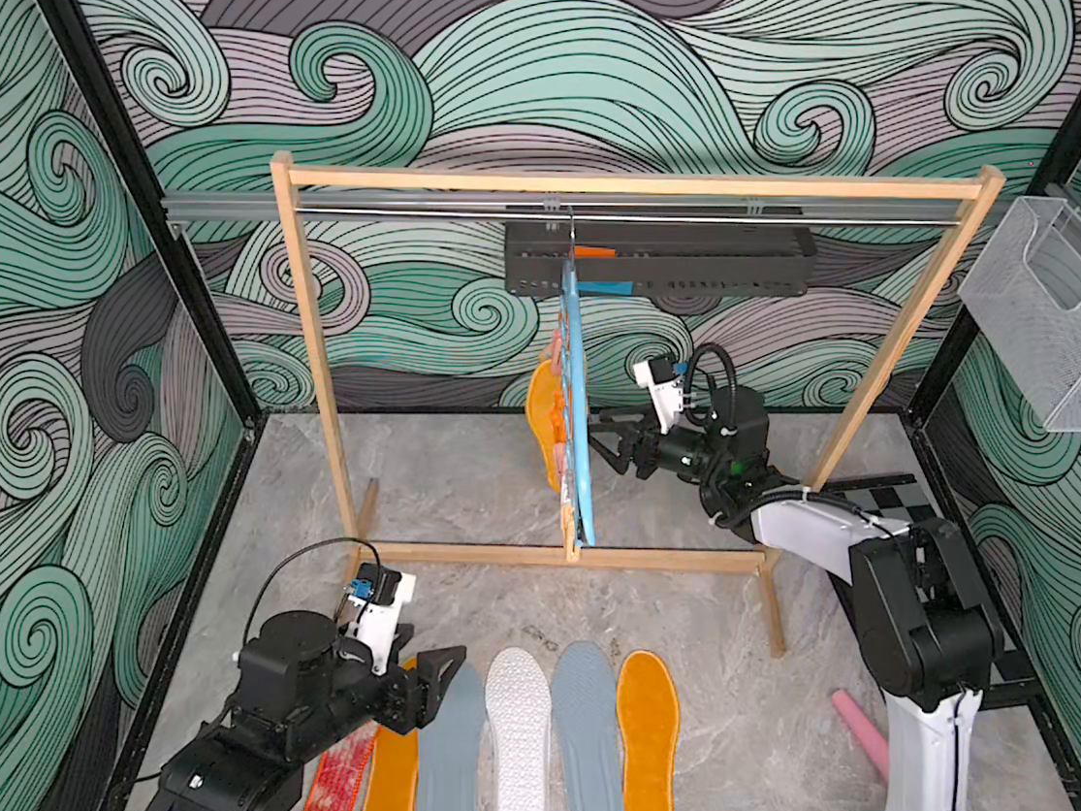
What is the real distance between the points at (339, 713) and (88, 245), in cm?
67.5
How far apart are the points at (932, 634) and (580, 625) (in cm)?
49.9
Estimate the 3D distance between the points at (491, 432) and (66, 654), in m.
0.665
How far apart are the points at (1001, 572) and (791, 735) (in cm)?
45.2
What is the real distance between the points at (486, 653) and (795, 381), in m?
0.716
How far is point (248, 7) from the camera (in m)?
0.803
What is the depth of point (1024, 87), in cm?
86.9
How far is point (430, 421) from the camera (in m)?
1.214
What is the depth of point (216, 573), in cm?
103.6
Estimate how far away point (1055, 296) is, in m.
0.806
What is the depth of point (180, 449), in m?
1.067
